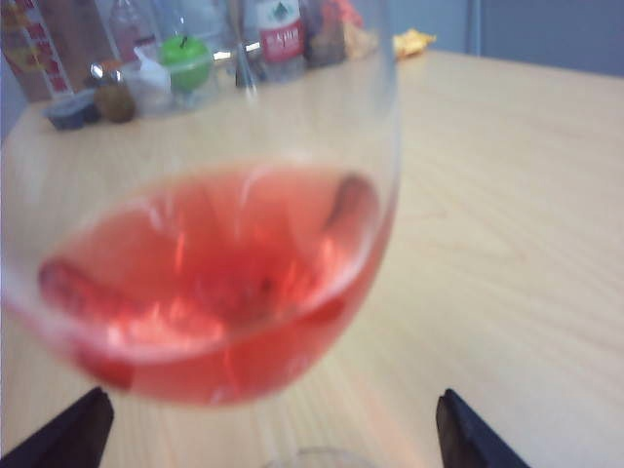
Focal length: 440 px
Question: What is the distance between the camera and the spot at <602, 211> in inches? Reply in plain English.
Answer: The depth is 12.8 in.

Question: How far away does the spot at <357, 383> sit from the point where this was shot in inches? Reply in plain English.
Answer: 8.8 in from the camera.

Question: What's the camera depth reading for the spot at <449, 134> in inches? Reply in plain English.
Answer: Close to 20.0 in.

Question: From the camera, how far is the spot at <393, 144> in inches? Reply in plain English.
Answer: I'd say 19.0 in.

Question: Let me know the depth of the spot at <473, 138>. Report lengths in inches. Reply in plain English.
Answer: Around 18.9 in.

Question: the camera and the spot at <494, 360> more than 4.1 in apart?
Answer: yes

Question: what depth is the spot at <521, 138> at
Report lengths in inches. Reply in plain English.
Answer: 18.2 in, roughly.

